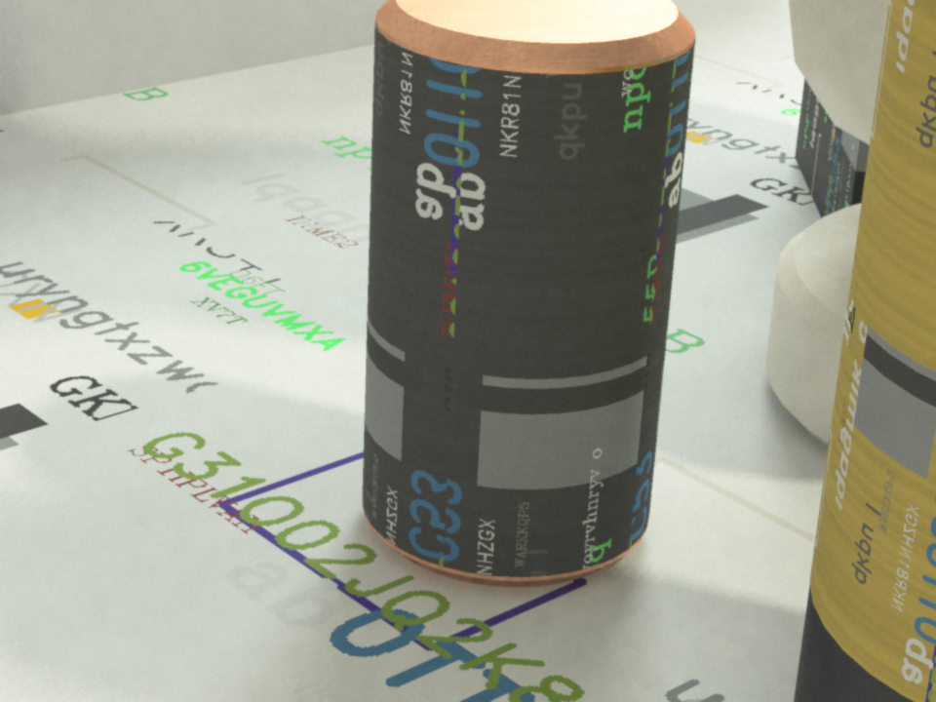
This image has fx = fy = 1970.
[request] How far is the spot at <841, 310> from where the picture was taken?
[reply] 48.8 cm.
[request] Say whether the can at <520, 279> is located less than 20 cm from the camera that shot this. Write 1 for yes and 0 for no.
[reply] 0
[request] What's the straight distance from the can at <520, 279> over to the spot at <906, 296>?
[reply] 10.4 cm.
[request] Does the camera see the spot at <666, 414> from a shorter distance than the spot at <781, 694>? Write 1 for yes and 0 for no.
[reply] 0
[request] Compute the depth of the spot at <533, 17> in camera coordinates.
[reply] 39.5 cm.
